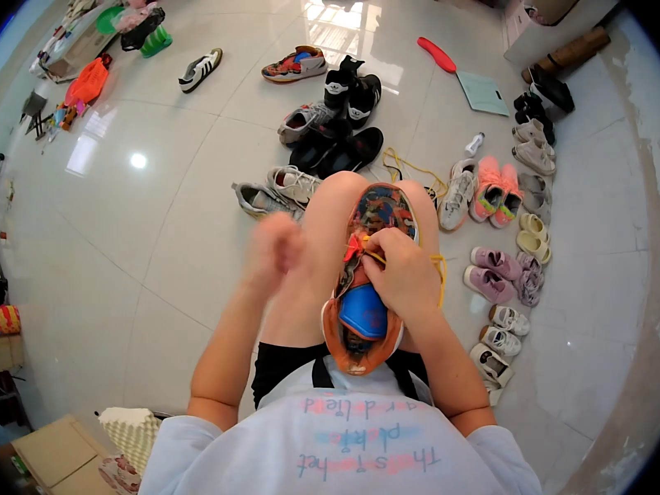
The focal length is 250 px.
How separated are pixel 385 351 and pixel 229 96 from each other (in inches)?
47.24

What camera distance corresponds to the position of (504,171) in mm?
873

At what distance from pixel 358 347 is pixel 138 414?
919mm

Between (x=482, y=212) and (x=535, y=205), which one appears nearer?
(x=482, y=212)

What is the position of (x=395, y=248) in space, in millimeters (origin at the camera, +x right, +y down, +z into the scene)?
(78, 2, 297)

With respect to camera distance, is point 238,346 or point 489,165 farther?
point 489,165

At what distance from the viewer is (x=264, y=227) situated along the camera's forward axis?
1.040 ft

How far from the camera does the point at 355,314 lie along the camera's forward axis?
33.8 centimetres

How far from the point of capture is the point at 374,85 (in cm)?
87.0

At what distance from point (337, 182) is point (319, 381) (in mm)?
329

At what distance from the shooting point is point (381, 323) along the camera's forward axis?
0.338 metres

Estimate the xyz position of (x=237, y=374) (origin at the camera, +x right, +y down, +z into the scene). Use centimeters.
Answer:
(-13.4, 18.5, 31.8)

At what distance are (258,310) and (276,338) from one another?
12.2 centimetres

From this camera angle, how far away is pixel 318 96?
95.5 centimetres

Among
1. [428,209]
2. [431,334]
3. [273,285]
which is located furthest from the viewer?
[428,209]

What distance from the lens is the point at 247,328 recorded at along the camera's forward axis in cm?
31.5

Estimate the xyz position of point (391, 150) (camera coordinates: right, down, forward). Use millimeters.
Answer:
(244, -383, 930)

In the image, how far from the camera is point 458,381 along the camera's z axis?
0.288 m

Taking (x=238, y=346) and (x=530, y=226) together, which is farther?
(x=530, y=226)

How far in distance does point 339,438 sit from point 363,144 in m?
0.813

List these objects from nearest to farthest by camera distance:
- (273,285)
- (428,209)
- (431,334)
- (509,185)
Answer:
1. (431,334)
2. (273,285)
3. (428,209)
4. (509,185)

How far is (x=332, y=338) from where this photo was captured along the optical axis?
31.9cm

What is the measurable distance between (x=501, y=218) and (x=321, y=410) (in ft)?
3.273
